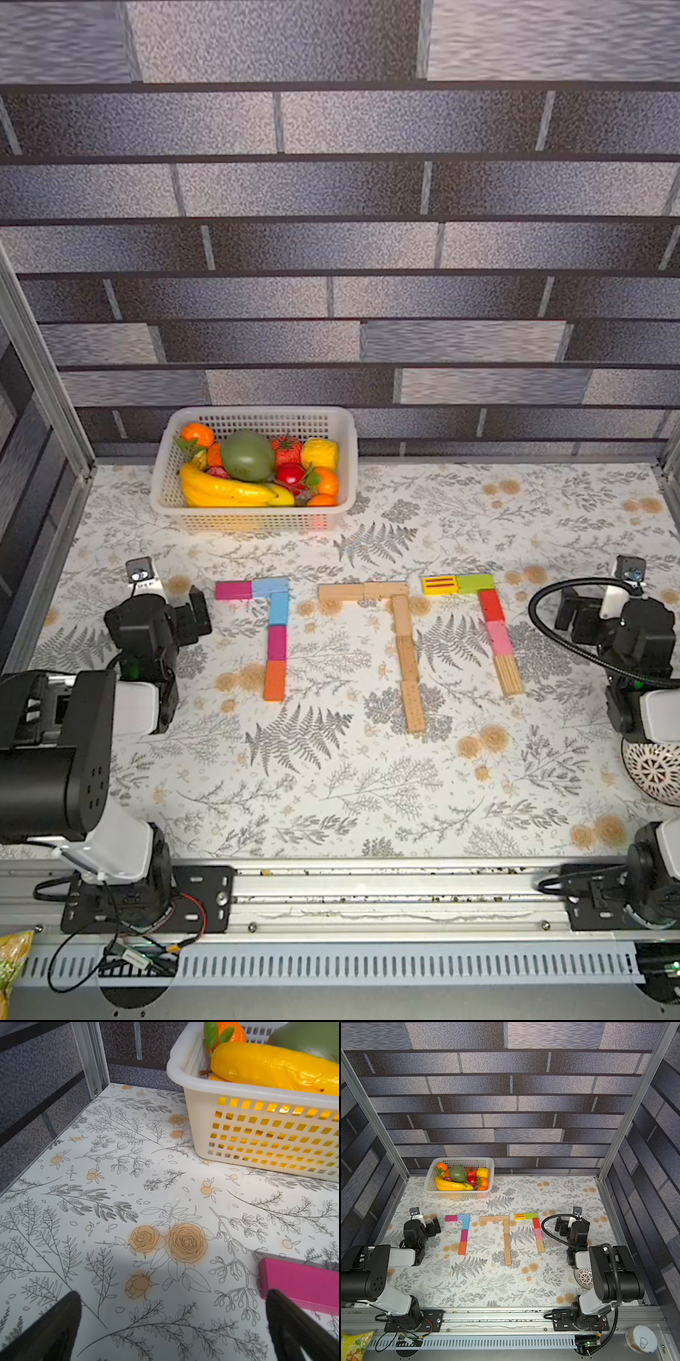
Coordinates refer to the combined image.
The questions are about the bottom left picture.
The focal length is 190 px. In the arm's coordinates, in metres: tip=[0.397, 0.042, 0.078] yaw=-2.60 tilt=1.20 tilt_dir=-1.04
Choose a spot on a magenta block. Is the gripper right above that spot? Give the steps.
Magenta block: pixel (304, 1289)
Spot straight below the gripper: (169, 1322)
Gap right in the picture ~ 0.104 m
Gap up in the picture ~ 0.018 m
Picture right, in the arm's axes = (cos(yaw), sin(yaw)) = (cos(-2.60), sin(-2.60)) = (-0.857, -0.516)
Picture up, in the arm's axes = (-sin(yaw), cos(yaw)) = (0.516, -0.857)
Move = gap right * picture right + gap up * picture up = 0.104 * (-0.857, -0.516) + 0.018 * (0.516, -0.857) = (-0.080, -0.069) m
Goal = tip + move = (0.397, 0.042) + (-0.080, -0.069) = (0.317, -0.027) m
Distance to move = sqrt((-0.080)**2 + (-0.069)**2) = 0.106 m
Lined up (within 0.02 m)? 0.106 >= 0.02, so no
